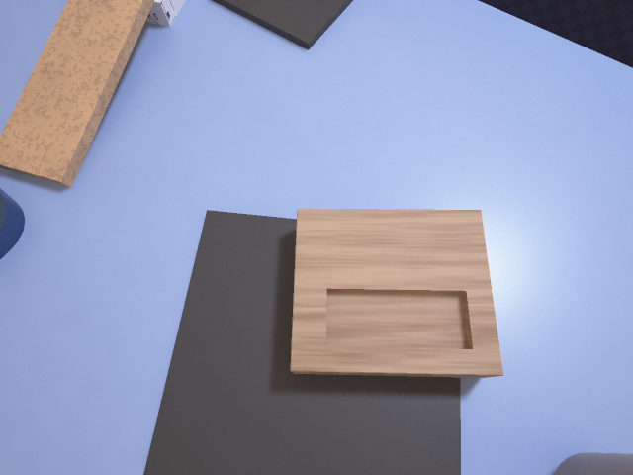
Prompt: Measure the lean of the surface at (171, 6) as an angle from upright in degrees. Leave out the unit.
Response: 0

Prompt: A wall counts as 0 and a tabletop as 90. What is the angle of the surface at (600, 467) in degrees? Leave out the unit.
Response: 6

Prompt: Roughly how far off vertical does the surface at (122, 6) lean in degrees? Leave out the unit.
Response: 82

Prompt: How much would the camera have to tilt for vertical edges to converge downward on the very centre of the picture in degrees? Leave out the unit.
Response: 21

